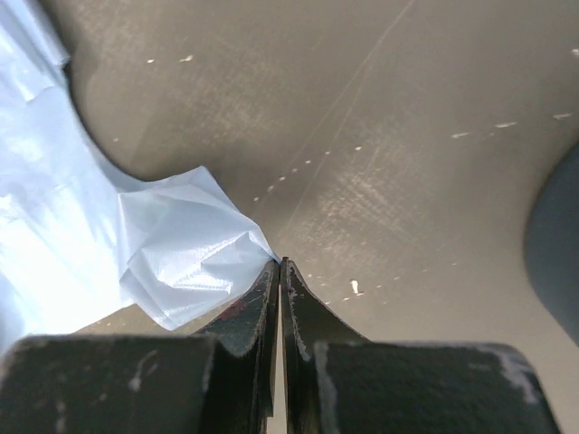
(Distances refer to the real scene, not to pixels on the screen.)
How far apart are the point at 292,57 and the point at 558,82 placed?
130 mm

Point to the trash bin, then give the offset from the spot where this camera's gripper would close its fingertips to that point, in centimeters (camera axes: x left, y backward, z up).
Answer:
(556, 243), offset (-14.0, -3.0, 0.8)

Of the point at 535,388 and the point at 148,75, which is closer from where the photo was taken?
the point at 535,388

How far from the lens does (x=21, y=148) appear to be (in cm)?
19.9

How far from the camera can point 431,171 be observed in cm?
19.1

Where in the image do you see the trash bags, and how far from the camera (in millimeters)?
[182, 243], 149 millimeters

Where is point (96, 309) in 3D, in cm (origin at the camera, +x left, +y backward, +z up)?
(13.3, -24.2, -6.2)

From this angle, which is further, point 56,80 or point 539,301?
point 539,301

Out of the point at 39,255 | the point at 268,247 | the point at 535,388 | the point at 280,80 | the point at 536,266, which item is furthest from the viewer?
the point at 39,255

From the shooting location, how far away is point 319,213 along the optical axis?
0.20 metres

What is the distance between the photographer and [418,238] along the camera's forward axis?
20.7 centimetres

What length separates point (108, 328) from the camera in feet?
0.82

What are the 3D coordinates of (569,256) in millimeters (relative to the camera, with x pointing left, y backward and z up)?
(-136, -170, -18)

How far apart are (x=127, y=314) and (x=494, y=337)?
0.25 metres

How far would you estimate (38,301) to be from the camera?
243mm

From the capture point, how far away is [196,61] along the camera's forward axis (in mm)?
176

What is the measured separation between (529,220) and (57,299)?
30.3 cm

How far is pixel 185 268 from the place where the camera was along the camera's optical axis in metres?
0.15

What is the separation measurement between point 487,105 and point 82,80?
0.21 metres
